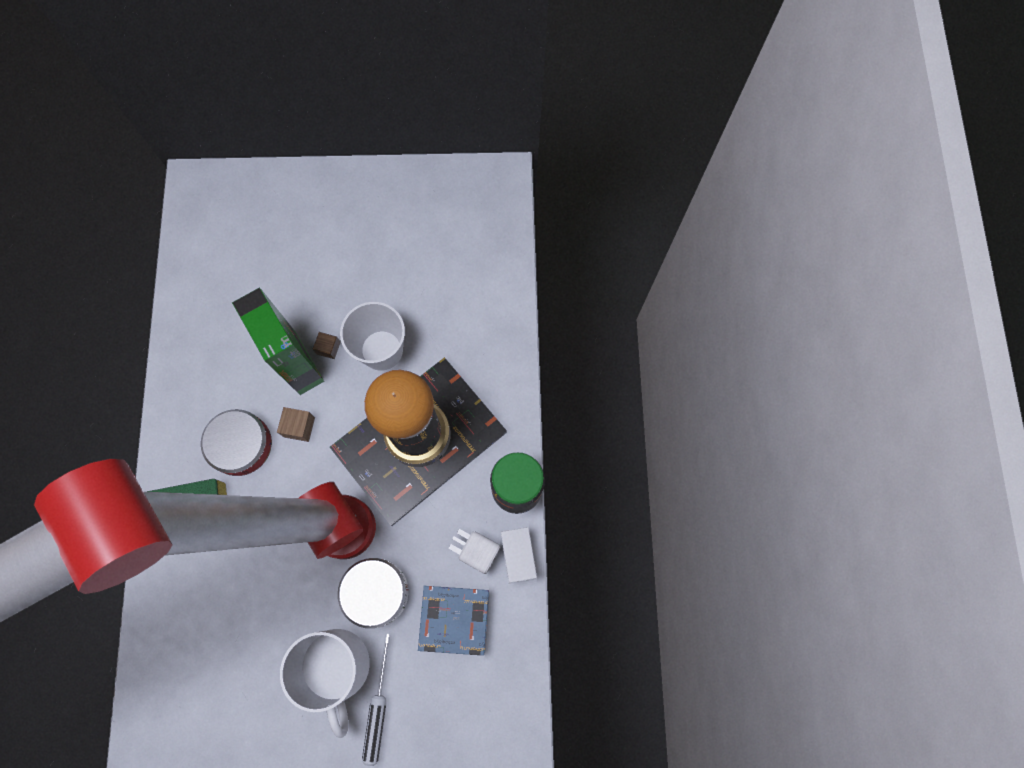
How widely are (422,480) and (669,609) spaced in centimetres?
83.1

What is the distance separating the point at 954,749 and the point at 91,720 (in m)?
1.740

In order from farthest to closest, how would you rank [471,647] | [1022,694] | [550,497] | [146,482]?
1. [550,497]
2. [146,482]
3. [471,647]
4. [1022,694]

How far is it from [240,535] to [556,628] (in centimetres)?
122.0

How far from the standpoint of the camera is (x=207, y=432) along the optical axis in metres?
1.024

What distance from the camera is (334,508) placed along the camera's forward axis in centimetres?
89.1

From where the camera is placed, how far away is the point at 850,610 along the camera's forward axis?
2.532ft

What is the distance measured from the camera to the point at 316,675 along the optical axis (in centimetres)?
97.6

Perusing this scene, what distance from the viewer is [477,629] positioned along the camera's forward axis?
96.8 centimetres

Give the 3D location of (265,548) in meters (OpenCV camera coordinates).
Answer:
(-0.320, 0.214, 1.020)

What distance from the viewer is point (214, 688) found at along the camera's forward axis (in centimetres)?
97.5

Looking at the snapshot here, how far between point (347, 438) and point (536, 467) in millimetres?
269

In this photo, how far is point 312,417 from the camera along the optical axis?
1052 millimetres

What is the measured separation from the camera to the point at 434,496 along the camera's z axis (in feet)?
3.406

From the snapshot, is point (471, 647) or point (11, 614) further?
point (471, 647)

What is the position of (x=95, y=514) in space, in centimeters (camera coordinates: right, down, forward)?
(-26.6, 8.3, 50.2)

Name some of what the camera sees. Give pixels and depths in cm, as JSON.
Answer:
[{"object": "charger", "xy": [476, 551], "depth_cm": 98.1}, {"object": "box", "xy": [277, 341], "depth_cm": 92.1}]

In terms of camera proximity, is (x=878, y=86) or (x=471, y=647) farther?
(x=471, y=647)
